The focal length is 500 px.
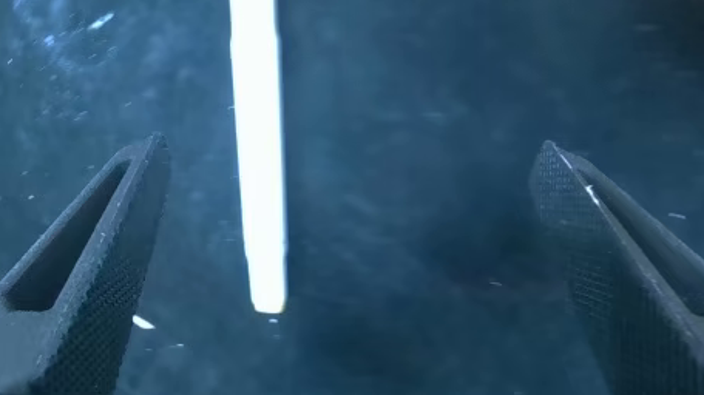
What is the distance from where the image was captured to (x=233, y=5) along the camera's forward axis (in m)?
0.188

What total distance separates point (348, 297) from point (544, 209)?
132 millimetres

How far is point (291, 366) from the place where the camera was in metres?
0.260

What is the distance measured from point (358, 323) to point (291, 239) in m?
0.054

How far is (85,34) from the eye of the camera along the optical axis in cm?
20.2

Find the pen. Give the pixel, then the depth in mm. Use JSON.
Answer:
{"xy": [258, 128], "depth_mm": 202}

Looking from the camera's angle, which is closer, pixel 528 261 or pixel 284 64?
pixel 284 64

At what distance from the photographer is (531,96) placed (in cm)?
19.8

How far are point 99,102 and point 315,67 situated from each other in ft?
0.324

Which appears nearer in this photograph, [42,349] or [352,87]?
[42,349]

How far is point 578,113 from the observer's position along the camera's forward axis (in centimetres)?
19.9

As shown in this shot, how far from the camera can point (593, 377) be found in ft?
0.806

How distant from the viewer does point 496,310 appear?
236 millimetres

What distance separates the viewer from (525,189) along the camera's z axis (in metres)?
0.213

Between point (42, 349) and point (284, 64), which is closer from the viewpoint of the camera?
point (42, 349)

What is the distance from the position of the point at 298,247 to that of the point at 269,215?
0.082 feet

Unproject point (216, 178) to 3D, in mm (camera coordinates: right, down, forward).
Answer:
(-61, -9, 223)

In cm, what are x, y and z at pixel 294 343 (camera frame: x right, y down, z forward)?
(-3.0, 7.3, 25.4)
